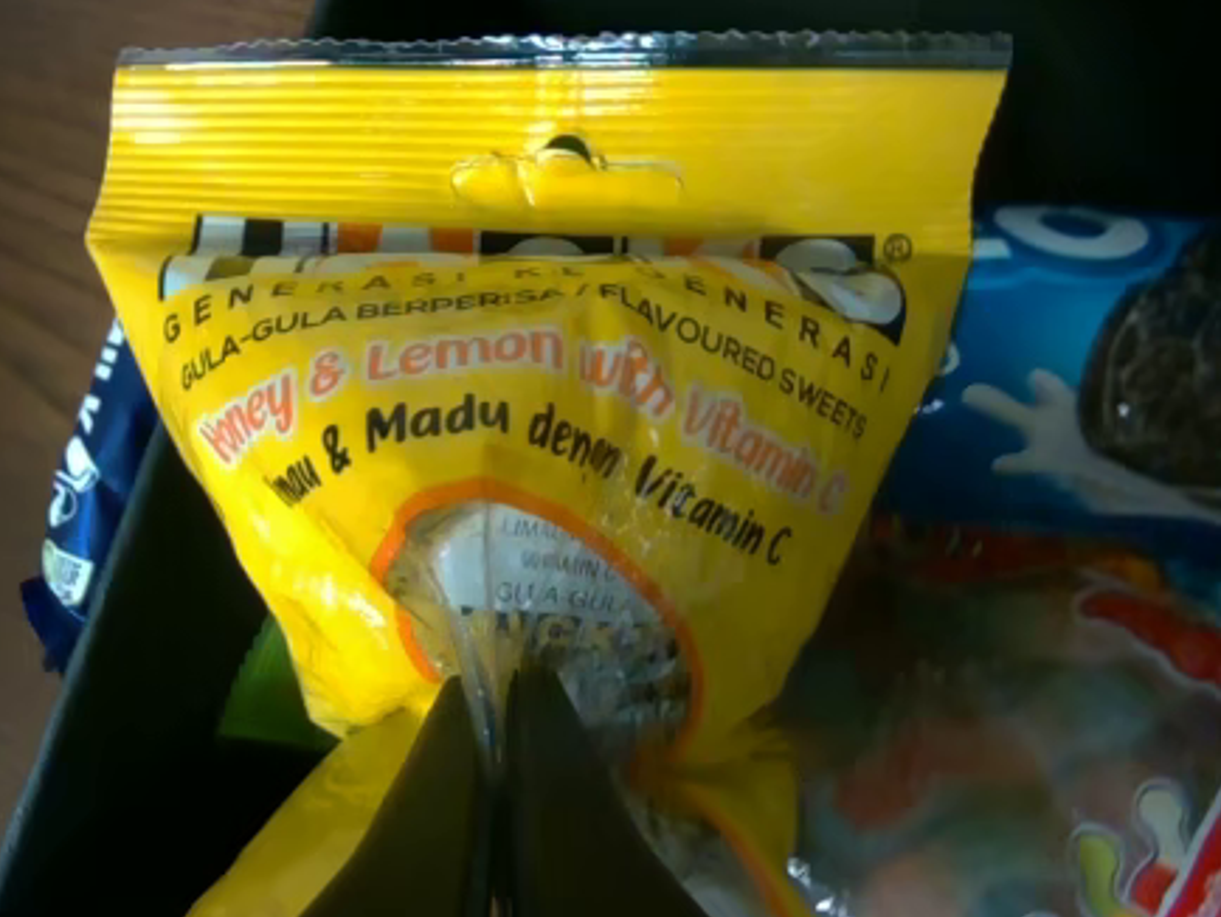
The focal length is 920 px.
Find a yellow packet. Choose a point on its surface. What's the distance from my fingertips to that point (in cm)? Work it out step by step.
Where the fingertips would meet: pixel (484, 744), depth ≈ 9.5 cm
Yellow packet: pixel (535, 277), depth ≈ 9.9 cm
Ahead = object depth − fingertip depth = 9.9 − 9.5 = 0.4 cm
Right of the fingertips ≈ 0.6 cm
Down from the fingertips ≈ -4.9 cm
Total distance = √(ahead² + right² + down²) = √(0.4² + 0.6² + (-4.9)²) = 5.0 cm
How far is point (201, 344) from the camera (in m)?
0.10
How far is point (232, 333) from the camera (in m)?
0.10
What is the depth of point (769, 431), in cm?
9.8
